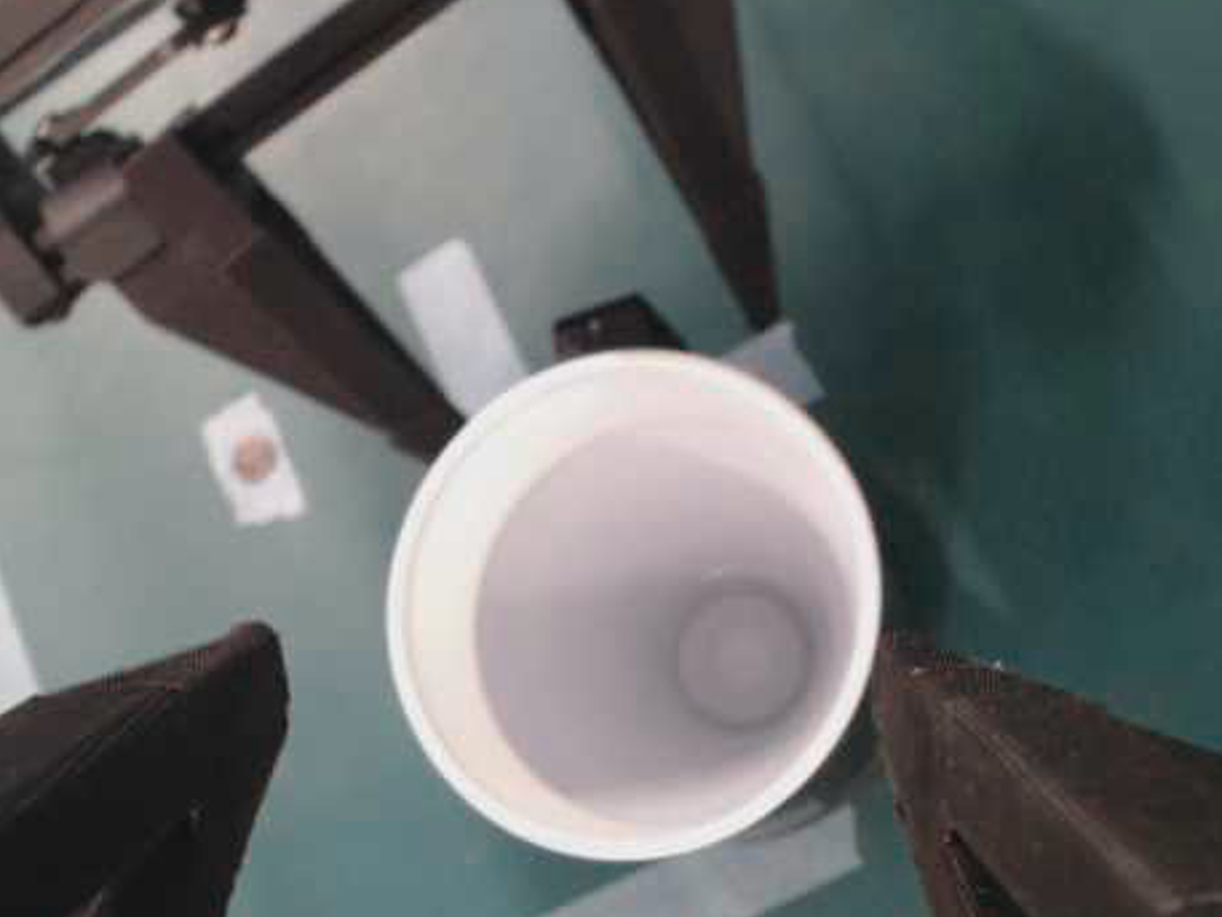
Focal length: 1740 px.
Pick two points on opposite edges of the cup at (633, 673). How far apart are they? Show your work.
Actual size ≈ 7.8 cm
Edges: (633, 351), (633, 862)
Apparent size = 862 − 351 = 511 px
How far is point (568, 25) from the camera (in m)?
0.379
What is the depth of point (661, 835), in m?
0.265
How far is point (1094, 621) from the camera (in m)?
0.325
